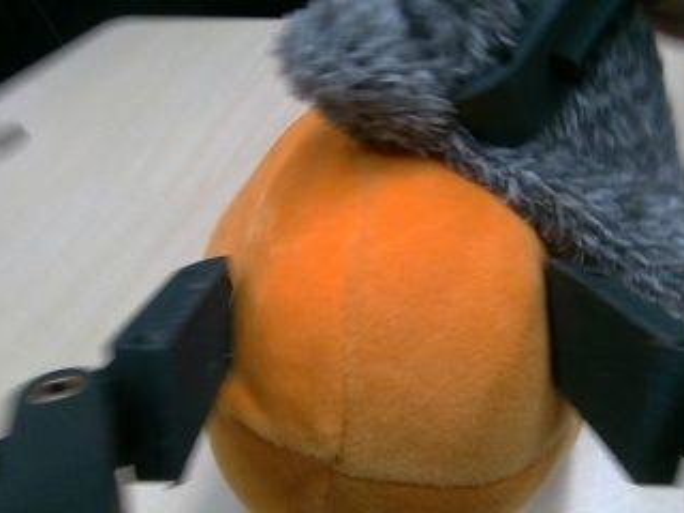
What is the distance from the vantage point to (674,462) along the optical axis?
0.205ft

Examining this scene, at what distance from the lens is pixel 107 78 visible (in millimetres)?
443

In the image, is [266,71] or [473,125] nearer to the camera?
[473,125]

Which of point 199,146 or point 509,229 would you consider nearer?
point 509,229

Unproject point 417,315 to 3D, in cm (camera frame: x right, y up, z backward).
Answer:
(1.2, -0.9, -7.5)

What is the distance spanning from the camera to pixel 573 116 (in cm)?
9.2

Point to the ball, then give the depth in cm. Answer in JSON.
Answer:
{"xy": [383, 321], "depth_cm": 7.4}

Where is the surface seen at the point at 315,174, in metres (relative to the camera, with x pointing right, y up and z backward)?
(-0.005, 0.016, -0.089)

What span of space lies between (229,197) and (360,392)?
240 mm

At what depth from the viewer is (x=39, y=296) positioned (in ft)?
0.85

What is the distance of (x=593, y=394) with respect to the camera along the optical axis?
7.3 cm

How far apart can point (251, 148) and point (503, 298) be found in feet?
0.91

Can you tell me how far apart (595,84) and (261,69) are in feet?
1.19

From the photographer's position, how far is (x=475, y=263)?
0.08m

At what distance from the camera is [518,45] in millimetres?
80

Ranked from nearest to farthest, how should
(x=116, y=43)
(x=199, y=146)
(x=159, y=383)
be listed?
(x=159, y=383)
(x=199, y=146)
(x=116, y=43)

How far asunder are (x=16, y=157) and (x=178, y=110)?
13.2 cm

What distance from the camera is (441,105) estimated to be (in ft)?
0.28
